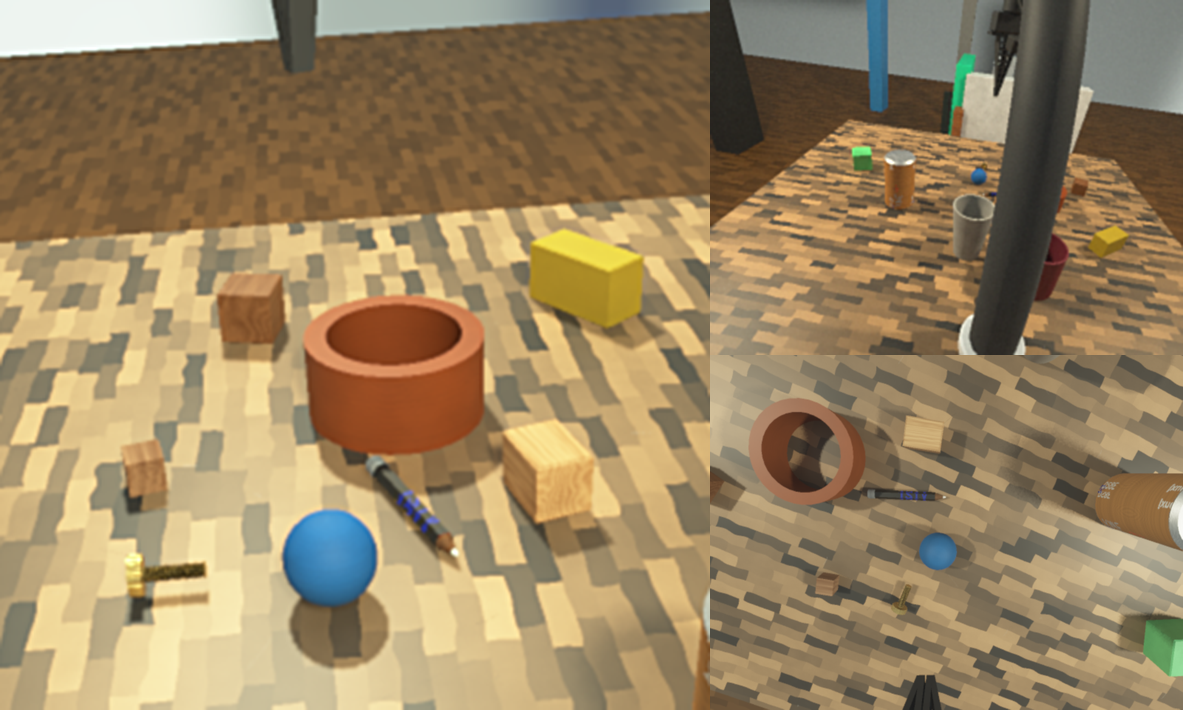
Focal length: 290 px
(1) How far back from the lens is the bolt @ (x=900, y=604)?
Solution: 354 mm.
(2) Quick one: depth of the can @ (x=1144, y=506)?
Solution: 260 mm.
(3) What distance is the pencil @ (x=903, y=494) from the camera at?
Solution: 331 mm.
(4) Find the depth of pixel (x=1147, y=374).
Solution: 319 mm.
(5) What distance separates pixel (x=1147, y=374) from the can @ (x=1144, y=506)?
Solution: 168 mm.
